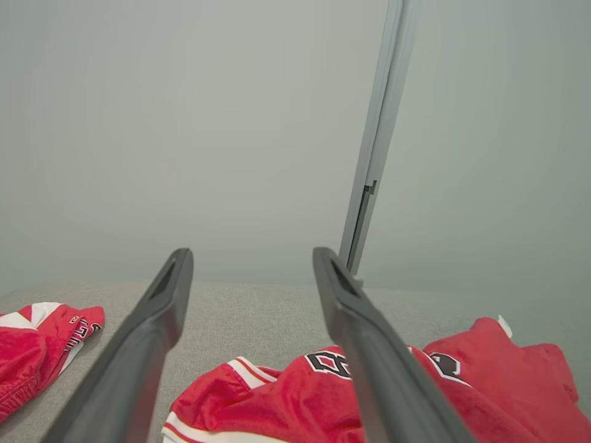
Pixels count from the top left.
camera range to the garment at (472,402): 24.1 centimeters
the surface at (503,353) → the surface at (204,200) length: 58.8 centimeters
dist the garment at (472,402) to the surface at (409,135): 62.0 centimeters
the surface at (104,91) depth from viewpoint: 57.0 centimeters
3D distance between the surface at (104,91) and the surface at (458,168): 82.3 centimeters
